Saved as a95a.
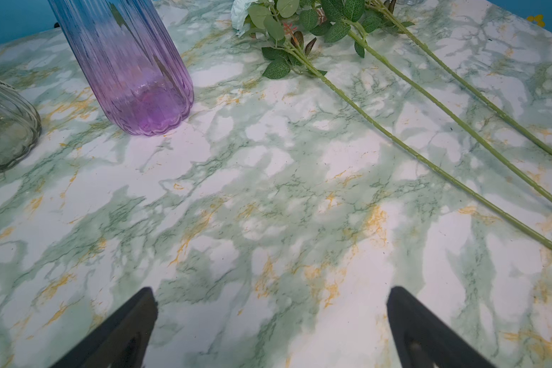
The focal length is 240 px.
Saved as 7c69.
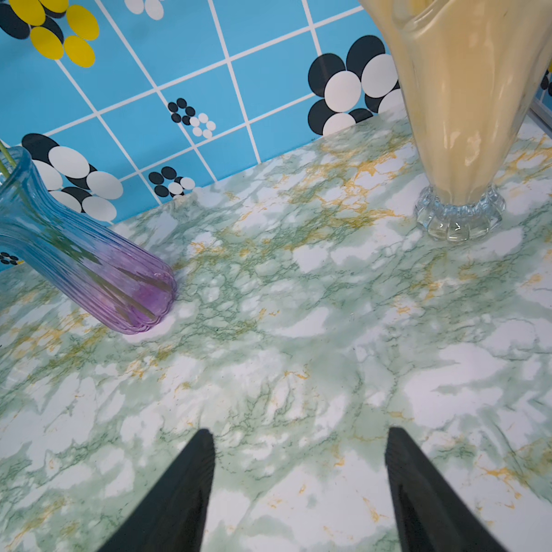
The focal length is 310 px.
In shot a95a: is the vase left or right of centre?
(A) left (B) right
A
